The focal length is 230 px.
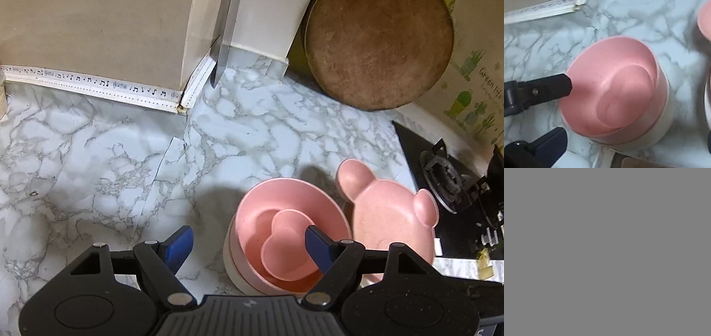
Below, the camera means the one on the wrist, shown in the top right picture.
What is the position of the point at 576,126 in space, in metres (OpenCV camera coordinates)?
(-0.031, 0.043, 0.223)

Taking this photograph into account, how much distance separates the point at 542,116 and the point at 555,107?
3.1 centimetres

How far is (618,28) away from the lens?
0.379 m

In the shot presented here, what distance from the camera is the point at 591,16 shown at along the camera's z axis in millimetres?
398

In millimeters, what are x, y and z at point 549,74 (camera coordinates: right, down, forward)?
(-110, -17, 417)

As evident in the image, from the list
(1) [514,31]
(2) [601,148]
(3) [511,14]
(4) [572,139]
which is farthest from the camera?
(1) [514,31]

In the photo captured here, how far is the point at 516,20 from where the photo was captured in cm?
49.3

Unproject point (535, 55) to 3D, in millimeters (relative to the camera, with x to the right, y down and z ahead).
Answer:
(-158, -61, 473)

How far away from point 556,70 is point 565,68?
2.4cm

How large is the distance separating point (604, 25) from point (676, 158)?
26.6 centimetres

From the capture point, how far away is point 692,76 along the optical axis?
10.66 inches

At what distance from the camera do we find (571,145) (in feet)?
1.030

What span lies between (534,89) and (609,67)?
0.122 meters

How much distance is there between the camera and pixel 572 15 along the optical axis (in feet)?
1.293

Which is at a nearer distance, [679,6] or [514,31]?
[679,6]

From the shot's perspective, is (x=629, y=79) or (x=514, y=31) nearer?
(x=629, y=79)

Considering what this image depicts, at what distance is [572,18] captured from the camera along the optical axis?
40.6 cm

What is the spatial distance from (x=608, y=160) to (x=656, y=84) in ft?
0.476

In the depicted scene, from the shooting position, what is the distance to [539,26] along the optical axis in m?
0.483

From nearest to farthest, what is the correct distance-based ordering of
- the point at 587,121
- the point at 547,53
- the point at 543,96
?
1. the point at 543,96
2. the point at 587,121
3. the point at 547,53

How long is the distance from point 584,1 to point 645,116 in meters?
0.259

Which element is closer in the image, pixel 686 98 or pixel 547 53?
pixel 686 98

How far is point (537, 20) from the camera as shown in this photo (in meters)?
0.457
